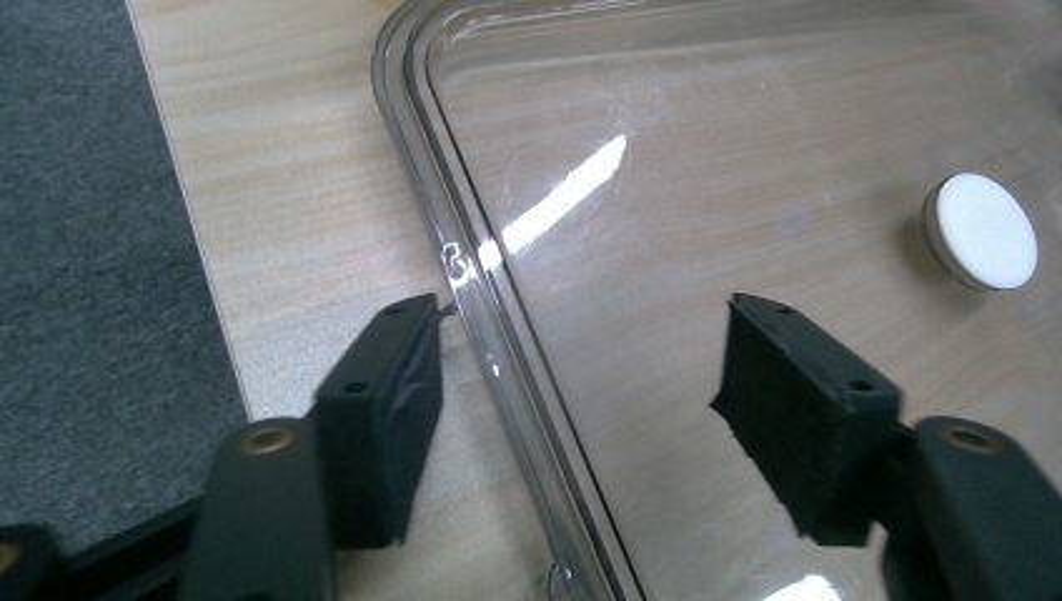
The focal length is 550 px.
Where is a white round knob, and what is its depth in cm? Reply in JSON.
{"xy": [978, 229], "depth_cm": 15.9}
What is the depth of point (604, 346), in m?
0.122
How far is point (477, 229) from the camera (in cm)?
12.3
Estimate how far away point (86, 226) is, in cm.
71.0
